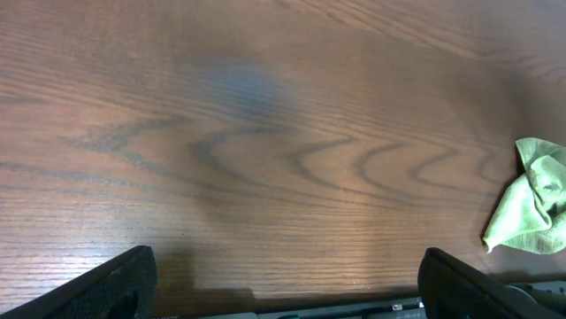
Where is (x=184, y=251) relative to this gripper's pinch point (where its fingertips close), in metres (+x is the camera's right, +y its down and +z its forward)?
(-0.105, 0.062, 0.206)

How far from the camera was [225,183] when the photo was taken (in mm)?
329

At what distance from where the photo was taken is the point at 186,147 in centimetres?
32.1

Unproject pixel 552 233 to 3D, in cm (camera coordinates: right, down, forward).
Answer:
(45.1, 12.3, 48.0)

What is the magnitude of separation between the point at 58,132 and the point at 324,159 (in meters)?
0.294

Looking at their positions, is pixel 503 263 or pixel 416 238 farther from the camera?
pixel 503 263

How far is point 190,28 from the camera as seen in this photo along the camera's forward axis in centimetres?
34.9

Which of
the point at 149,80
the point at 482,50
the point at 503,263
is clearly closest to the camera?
the point at 149,80

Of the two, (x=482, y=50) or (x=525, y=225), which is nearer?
(x=525, y=225)

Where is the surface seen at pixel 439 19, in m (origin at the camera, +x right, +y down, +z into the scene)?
(0.283, -0.257, 0.519)

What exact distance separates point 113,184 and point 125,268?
0.247 m

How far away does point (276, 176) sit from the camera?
13.86 inches

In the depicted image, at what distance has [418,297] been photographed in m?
0.388

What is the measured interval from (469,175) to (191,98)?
0.445 metres

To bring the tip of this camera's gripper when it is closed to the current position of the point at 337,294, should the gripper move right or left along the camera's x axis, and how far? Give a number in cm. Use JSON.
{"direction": "right", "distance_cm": 6.5}

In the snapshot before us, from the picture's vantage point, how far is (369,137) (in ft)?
1.352

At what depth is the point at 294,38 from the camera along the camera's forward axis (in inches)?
15.73

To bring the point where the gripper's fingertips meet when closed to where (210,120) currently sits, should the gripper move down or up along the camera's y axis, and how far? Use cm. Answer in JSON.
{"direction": "up", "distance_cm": 8.1}

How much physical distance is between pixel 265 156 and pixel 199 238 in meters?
0.121

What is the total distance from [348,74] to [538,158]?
38.8 centimetres

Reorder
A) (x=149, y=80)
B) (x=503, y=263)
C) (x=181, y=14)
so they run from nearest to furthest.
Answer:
(x=149, y=80), (x=181, y=14), (x=503, y=263)

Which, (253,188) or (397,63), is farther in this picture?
(397,63)

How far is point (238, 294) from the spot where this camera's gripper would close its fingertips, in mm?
249

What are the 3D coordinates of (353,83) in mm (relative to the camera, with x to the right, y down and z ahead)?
(100, -112, 420)

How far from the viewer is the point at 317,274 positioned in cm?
34.8

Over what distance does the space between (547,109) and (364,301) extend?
22.42 inches

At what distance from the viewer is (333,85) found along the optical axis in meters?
0.407
